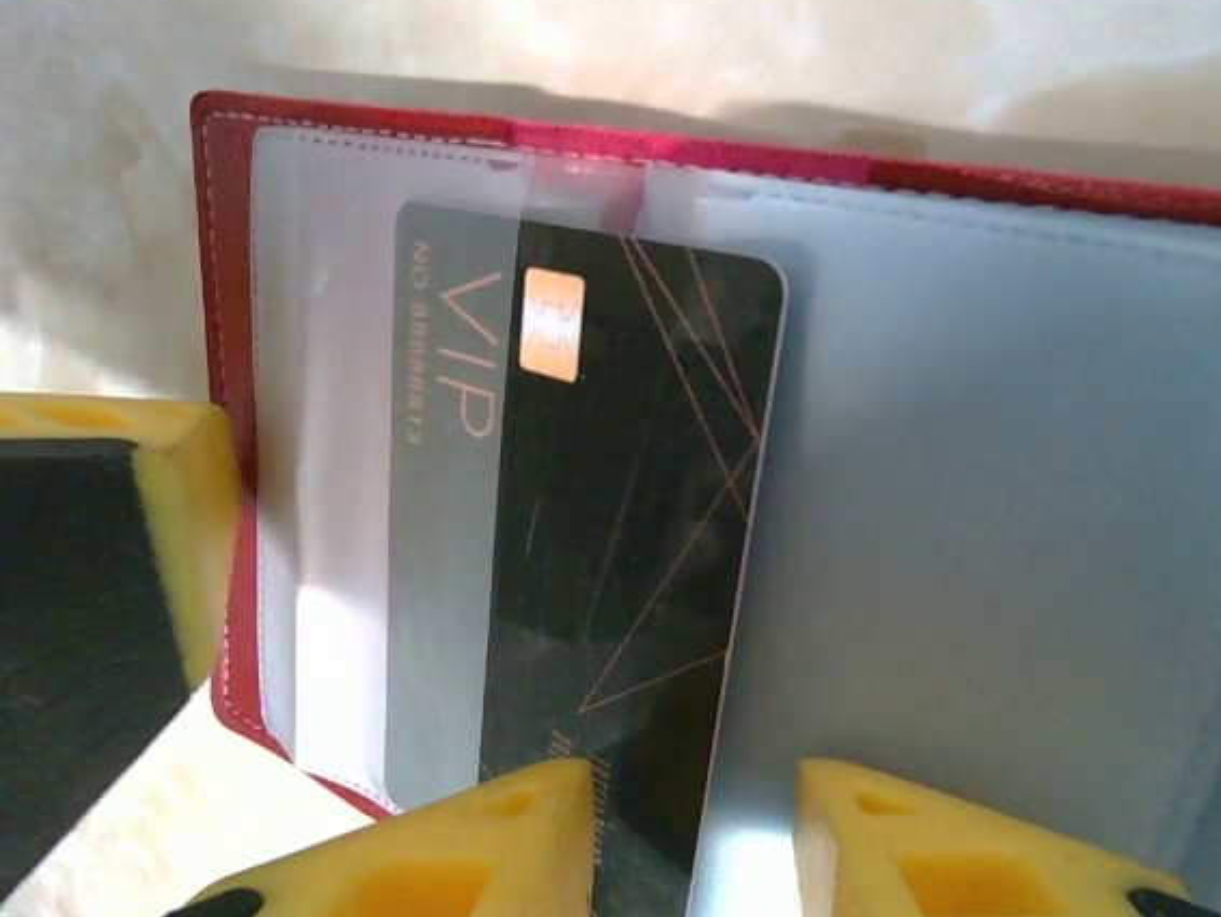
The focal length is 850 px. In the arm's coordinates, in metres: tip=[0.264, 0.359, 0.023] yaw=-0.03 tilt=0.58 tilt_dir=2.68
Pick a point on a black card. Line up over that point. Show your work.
Black card: at (626, 536)
Where the gripper would land: (711, 785)
Offset right in the picture ≈ -0.010 m
Offset up in the picture ≈ 0.029 m
Picture right, in the arm's axes = (cos(yaw), sin(yaw)) = (cos(-0.03), sin(-0.03)) = (1.000, -0.030)
Picture up, in the arm's axes = (-sin(yaw), cos(yaw)) = (0.030, 1.000)
Move = offset right * picture right + offset up * picture up = -0.010 * (1.000, -0.030) + 0.029 * (0.030, 1.000) = (-0.009, 0.029) m
Target = tip + move = (0.264, 0.359) + (-0.009, 0.029) = (0.255, 0.388) m
Length of the move = sqrt((-0.009)^2 + 0.029^2) = 0.030 m
Lined up already (within 0.02 m)? 0.030 >= 0.02, so no
